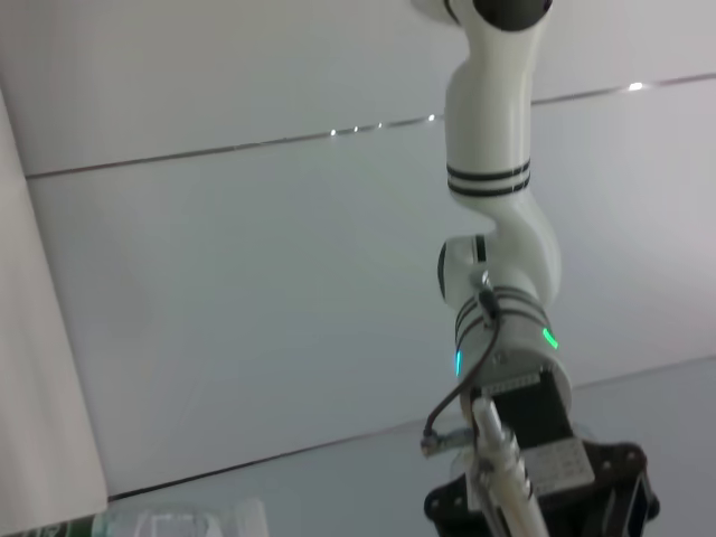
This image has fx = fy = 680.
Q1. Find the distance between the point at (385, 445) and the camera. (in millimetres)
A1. 883mm.

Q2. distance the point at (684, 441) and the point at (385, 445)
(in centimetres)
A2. 36.1cm.

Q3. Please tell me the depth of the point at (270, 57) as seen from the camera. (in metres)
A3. 0.739m.

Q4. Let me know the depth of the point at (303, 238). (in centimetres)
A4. 81.3cm.

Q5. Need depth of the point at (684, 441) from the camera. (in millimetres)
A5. 818mm.

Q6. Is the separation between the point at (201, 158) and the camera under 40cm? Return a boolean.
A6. False

